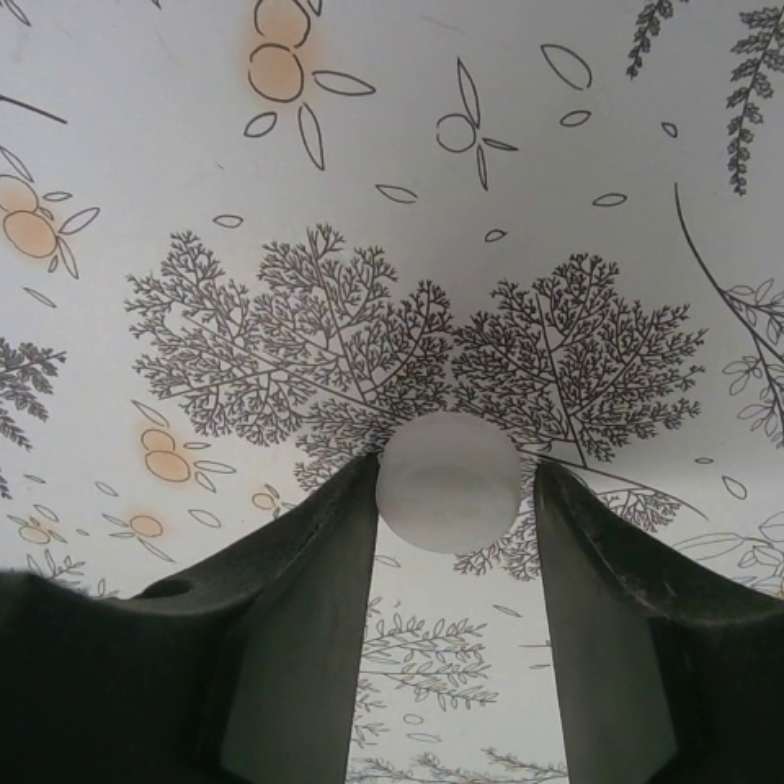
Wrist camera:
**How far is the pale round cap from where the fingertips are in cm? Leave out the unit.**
1.2

